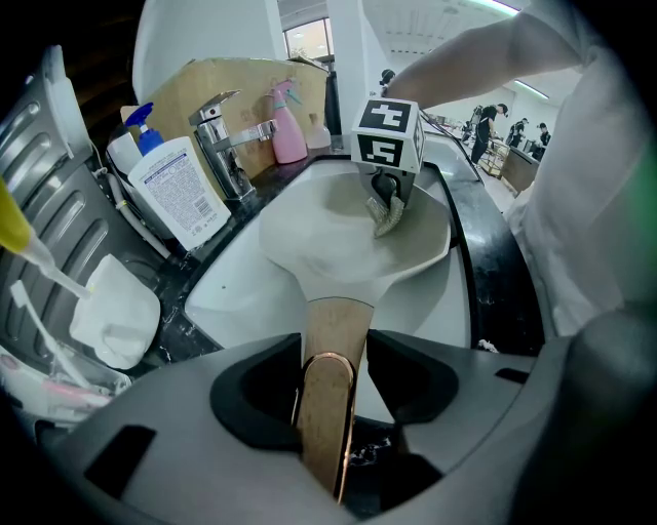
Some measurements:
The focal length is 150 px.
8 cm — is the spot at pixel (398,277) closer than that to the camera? No
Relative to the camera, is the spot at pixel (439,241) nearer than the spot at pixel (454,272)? No
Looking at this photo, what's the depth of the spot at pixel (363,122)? About 13.5 cm.
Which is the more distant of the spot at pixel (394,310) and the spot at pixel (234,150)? My answer is the spot at pixel (234,150).
